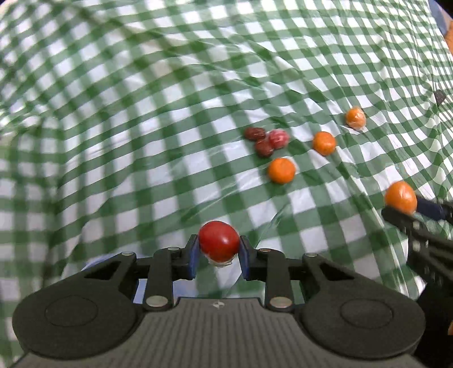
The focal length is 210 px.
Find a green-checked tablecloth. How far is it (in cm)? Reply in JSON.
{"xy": [141, 141], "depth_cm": 34.6}
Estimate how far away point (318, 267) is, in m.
0.080
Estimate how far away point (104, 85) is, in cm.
34.1
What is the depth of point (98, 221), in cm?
27.8
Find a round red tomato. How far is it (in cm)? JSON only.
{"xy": [218, 241], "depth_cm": 13.9}
